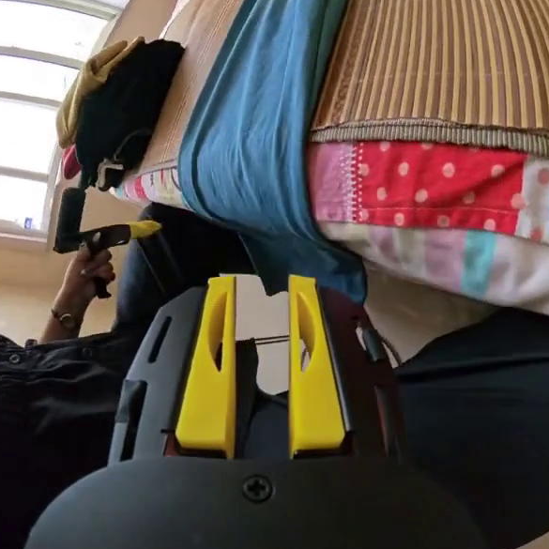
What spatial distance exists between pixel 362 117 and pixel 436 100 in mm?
55

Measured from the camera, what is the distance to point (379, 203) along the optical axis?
0.176 m

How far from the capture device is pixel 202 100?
0.342m

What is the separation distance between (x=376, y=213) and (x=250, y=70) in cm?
22.9

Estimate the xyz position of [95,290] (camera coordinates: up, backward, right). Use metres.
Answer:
(-0.027, -0.418, -0.331)

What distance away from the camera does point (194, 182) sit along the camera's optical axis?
33.6 centimetres

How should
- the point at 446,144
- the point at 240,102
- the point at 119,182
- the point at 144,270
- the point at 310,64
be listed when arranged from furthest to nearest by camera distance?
1. the point at 119,182
2. the point at 144,270
3. the point at 240,102
4. the point at 310,64
5. the point at 446,144

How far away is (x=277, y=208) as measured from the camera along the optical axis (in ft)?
0.814

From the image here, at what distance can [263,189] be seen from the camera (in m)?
0.248

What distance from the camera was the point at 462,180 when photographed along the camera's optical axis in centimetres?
12.6

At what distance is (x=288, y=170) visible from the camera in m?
0.219

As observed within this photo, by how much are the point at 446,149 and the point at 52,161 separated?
2.109 meters

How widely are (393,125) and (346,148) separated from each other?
1.60 inches

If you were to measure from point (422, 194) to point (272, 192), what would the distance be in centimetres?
13.5

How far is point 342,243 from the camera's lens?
0.764ft

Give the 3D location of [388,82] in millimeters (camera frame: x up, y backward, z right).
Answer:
(137, -151, 83)

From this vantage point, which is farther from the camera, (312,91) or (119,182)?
(119,182)

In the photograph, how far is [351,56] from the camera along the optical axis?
0.572ft

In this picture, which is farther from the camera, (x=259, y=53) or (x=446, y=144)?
(x=259, y=53)

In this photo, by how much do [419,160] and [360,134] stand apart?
4.7 cm

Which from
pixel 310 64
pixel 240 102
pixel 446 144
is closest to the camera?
pixel 446 144

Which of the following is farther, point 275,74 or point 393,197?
point 275,74

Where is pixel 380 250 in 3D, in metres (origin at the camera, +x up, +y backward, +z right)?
(0.020, -0.203, 0.085)
